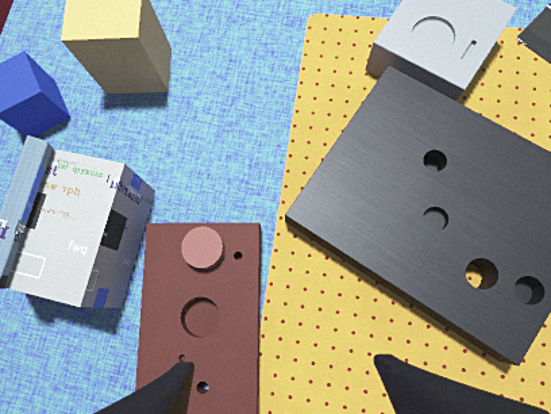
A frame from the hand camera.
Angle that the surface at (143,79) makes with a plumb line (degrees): 0 deg
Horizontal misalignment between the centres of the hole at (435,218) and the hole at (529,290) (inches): 3.6 inches
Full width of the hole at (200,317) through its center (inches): 1.4 inches
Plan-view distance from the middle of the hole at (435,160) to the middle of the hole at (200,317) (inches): 9.6 inches
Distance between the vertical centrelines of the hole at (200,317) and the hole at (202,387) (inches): 2.3 inches
